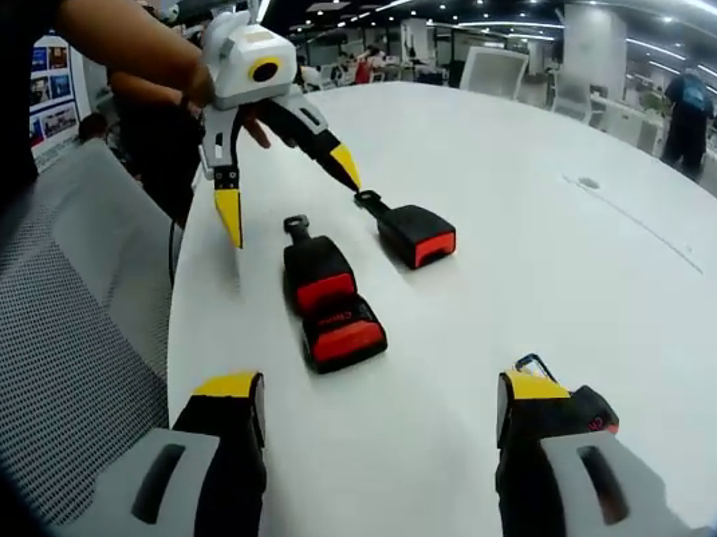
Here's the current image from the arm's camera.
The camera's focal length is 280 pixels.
[INFO] pixel x=473, y=131 z distance from camera: 559 millimetres
[INFO] 3D distance between pixel x=267, y=158 and pixel x=137, y=331: 449 millimetres
[INFO] pixel x=267, y=158 depth value: 549 millimetres
[INFO] distance from camera to pixel x=389, y=401: 166 millimetres
[INFO] pixel x=513, y=314 distance from lens: 200 millimetres
[INFO] extra depth of pixel x=137, y=331 over pixel x=593, y=358: 60 millimetres
